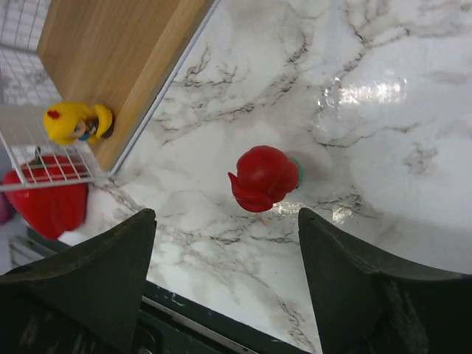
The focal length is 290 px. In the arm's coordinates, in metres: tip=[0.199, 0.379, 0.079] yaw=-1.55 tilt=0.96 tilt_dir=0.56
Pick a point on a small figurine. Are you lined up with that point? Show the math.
Small figurine: at (69, 121)
Where the gripper would land, going straight down: (245, 211)
Offset right in the image ≈ -0.163 m
Offset up in the image ≈ 0.060 m
Image right, in the arm's axes = (cos(yaw), sin(yaw)) = (cos(-1.55), sin(-1.55)) = (0.021, -1.000)
Image up, in the arm's axes = (-sin(yaw), cos(yaw)) = (1.000, 0.021)
Move = offset right · image right + offset up · image up = -0.163 · (0.021, -1.000) + 0.060 · (1.000, 0.021) = (0.057, 0.164) m
Goal = tip + move = (0.199, 0.379) + (0.057, 0.164) = (0.256, 0.543) m
Distance to move = √(0.057² + 0.164²) = 0.174 m
Lined up (within 0.02 m)? 0.174 ≥ 0.02, so no
